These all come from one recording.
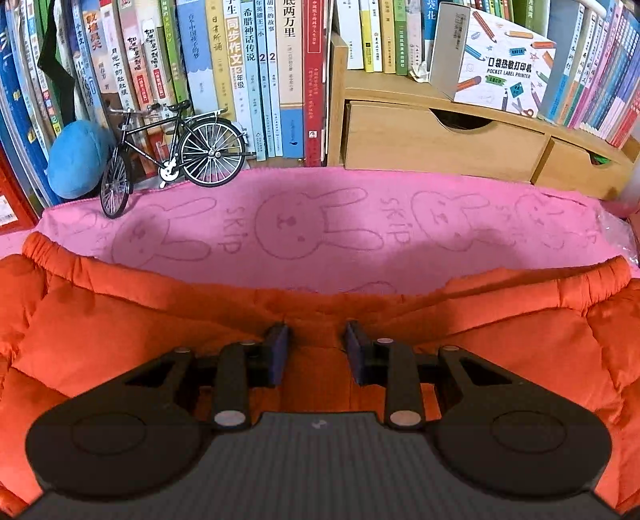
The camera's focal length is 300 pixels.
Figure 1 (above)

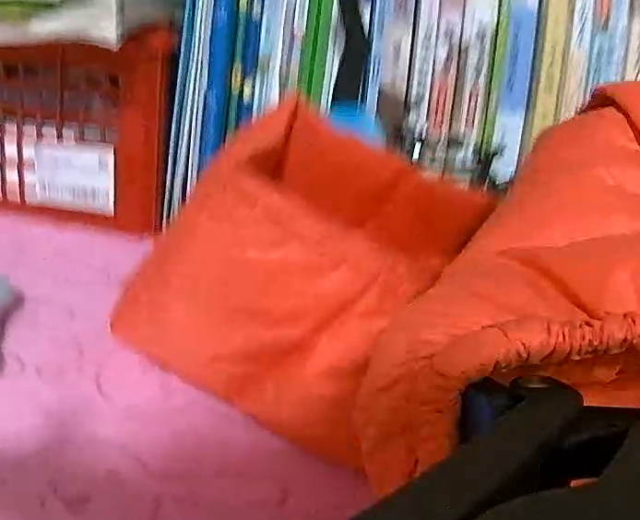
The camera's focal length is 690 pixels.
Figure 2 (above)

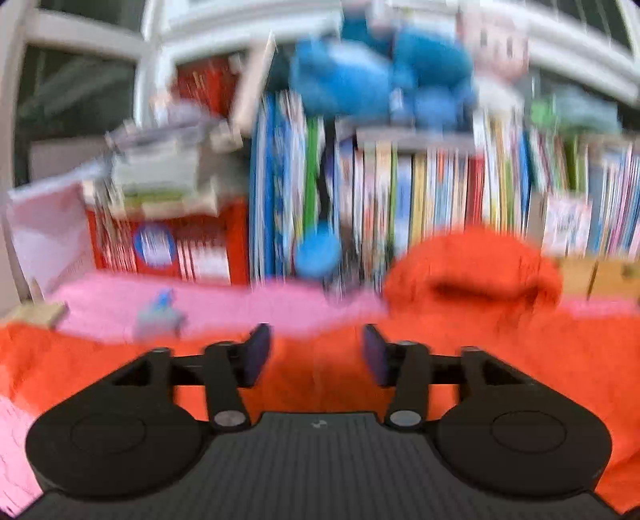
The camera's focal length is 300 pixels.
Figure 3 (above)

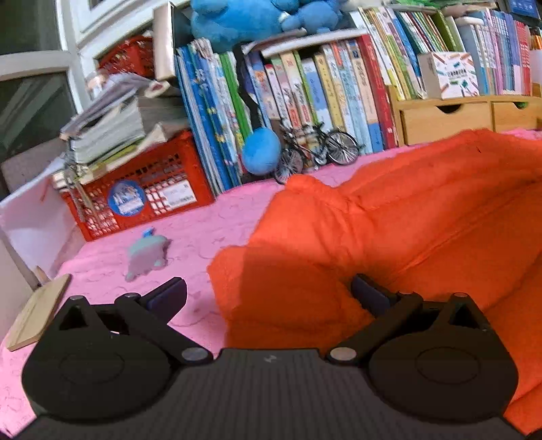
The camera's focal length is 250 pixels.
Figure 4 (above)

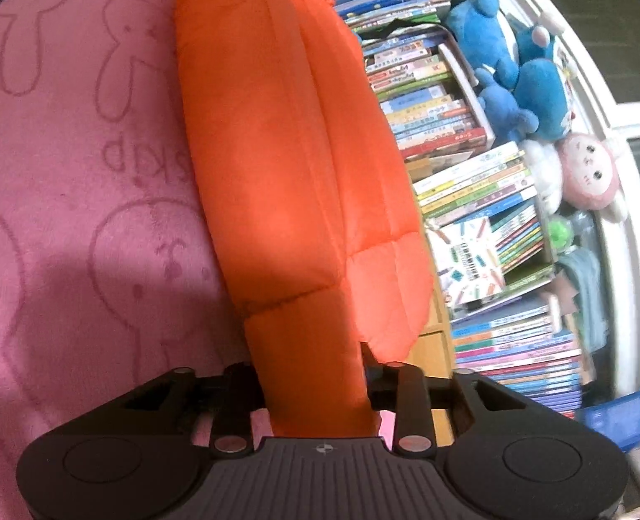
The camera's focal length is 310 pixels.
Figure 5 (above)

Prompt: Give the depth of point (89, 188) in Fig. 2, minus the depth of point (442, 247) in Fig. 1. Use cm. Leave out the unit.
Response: 20.7

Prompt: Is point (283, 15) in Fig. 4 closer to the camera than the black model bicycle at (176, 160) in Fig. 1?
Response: No.

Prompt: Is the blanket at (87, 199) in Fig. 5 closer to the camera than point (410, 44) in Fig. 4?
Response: Yes.

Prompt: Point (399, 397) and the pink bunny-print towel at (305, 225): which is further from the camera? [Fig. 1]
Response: pink bunny-print towel at (305, 225)

